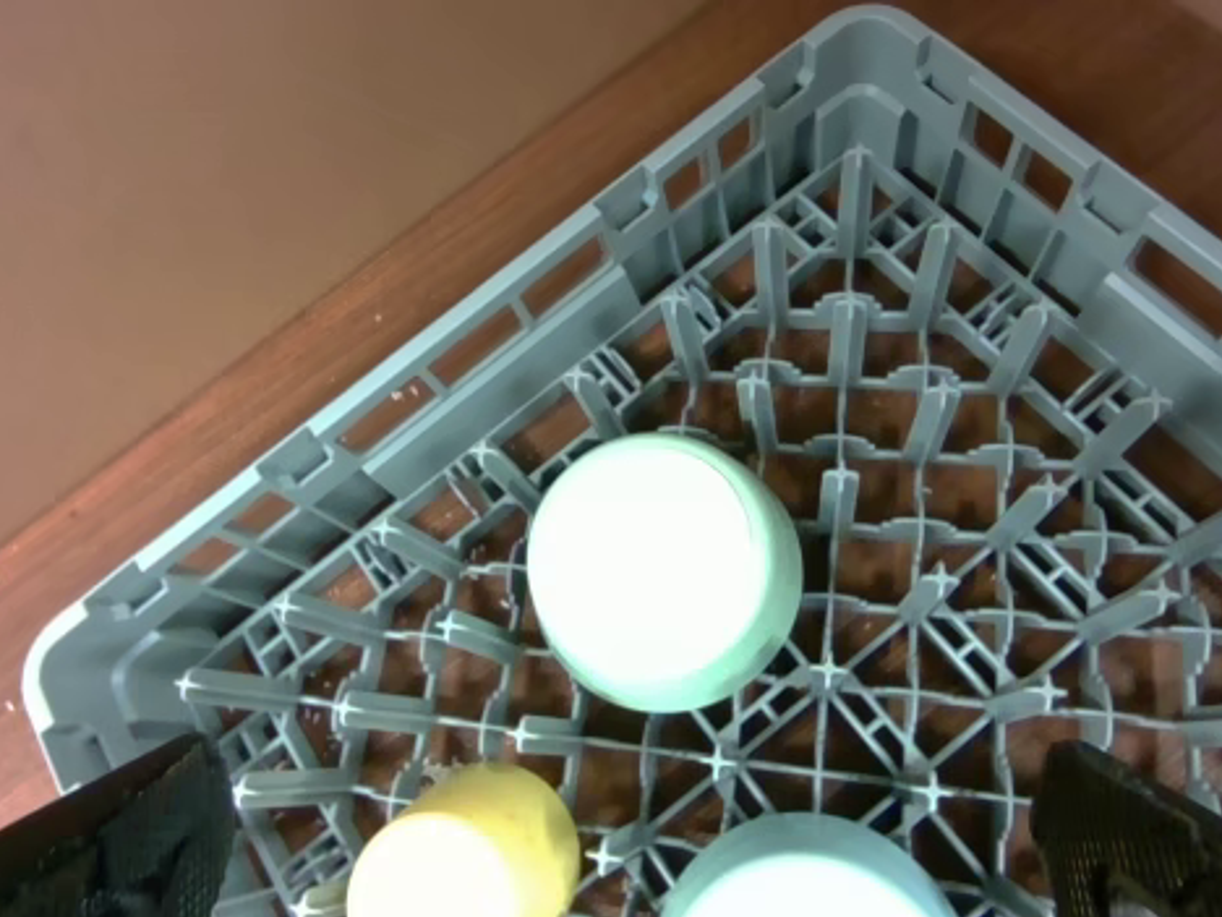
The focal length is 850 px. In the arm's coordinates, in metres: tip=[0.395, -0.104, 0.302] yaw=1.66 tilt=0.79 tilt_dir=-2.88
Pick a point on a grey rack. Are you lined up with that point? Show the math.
Grey rack: pixel (868, 309)
Spot straight below the gripper: (751, 779)
Offset right in the picture ≈ 0.066 m
Offset up in the picture ≈ 0.215 m
Picture right, in the arm's axes = (cos(yaw), sin(yaw)) = (cos(1.66), sin(1.66)) = (-0.089, 0.996)
Picture up, in the arm's axes = (-sin(yaw), cos(yaw)) = (-0.996, -0.089)
Move = offset right * picture right + offset up * picture up = 0.066 * (-0.089, 0.996) + 0.215 * (-0.996, -0.089) = (-0.220, 0.047) m
Goal = tip + move = (0.395, -0.104) + (-0.220, 0.047) = (0.175, -0.057) m
Distance to move = sqrt((-0.220)^2 + 0.047^2) = 0.225 m
Lined up (within 0.02 m)? 0.225 >= 0.02, so no
